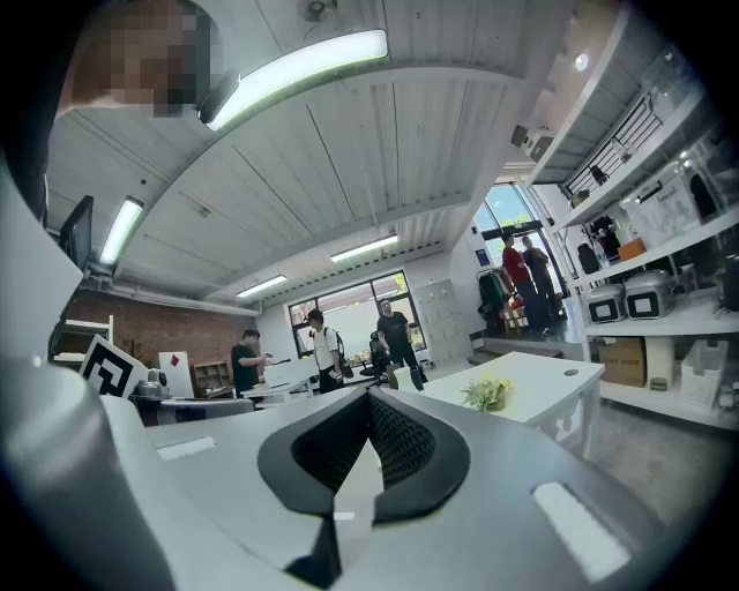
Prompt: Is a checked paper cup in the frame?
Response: no

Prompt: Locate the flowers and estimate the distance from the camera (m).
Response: (485, 395), 0.44 meters

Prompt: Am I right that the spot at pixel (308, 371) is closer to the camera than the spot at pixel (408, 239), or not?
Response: yes

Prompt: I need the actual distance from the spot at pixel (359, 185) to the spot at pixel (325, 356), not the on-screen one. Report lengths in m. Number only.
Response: 2.30

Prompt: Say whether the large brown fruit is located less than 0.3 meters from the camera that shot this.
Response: no large brown fruit in view

